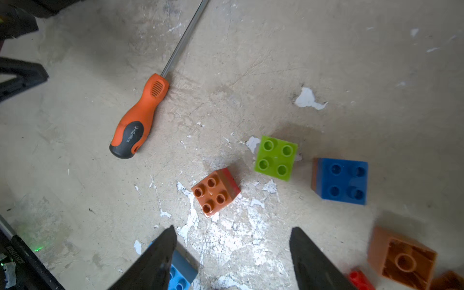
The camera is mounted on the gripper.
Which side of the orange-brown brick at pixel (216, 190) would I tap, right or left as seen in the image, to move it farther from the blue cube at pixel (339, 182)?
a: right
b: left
a: right
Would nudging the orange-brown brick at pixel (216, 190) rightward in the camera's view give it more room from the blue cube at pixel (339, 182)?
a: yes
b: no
b: no
